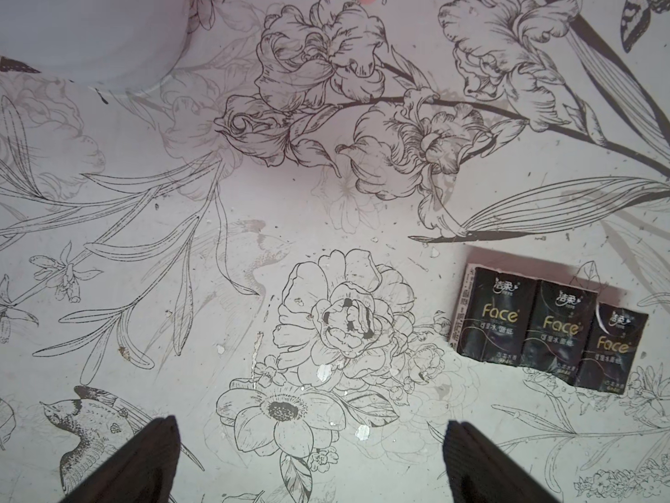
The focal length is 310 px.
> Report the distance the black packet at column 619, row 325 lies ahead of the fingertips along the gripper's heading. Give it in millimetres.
Around 120 millimetres to go.
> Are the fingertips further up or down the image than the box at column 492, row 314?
In the image, the fingertips appear further down.
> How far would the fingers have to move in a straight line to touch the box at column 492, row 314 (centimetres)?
Approximately 17.3 centimetres.
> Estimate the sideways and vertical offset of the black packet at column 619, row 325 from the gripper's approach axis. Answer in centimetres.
It's 22.5 centimetres to the right and 5.1 centimetres down in the gripper's frame.
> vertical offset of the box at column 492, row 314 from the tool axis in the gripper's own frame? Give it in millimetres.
The gripper's vertical error to the box at column 492, row 314, expressed in its own frame, is 38 millimetres down.
